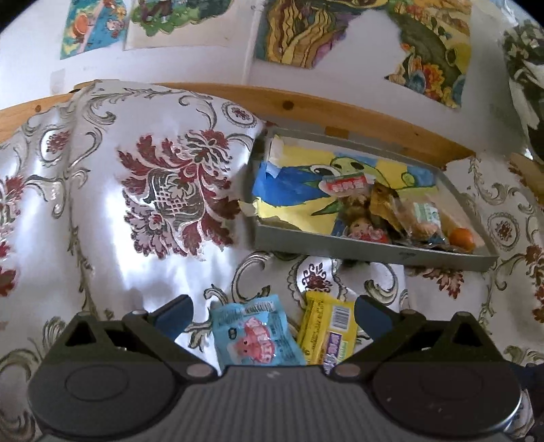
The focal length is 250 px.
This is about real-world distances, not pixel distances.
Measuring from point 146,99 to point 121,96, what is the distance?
0.040 m

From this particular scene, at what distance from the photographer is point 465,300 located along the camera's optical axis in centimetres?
25.4

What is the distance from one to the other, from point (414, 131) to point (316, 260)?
40.7 centimetres

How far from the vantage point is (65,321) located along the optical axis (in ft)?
0.460

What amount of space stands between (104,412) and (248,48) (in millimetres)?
578

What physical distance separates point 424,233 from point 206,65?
517 millimetres

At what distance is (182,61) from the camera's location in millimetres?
427

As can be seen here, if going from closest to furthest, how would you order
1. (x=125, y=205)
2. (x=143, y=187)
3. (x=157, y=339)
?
(x=157, y=339) < (x=125, y=205) < (x=143, y=187)

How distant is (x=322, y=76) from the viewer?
1.500 feet

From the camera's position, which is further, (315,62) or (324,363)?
(315,62)

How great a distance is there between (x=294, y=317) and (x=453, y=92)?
66.6cm

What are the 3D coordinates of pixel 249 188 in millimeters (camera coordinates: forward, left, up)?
(311, 31, 60)

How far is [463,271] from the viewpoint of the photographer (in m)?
0.273

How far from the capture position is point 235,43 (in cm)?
41.2

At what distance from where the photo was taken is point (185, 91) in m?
0.321

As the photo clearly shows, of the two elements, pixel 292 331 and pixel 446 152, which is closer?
pixel 292 331

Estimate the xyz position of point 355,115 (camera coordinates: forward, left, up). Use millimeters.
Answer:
(442, -161, 240)

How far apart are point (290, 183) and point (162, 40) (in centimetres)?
45.5

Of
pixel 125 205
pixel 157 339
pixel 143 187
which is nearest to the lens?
pixel 157 339

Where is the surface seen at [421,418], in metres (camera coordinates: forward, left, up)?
(0.036, -0.031, -0.039)

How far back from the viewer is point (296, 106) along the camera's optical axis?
436 millimetres

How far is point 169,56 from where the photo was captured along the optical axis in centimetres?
41.7

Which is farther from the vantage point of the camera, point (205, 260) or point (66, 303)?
point (205, 260)
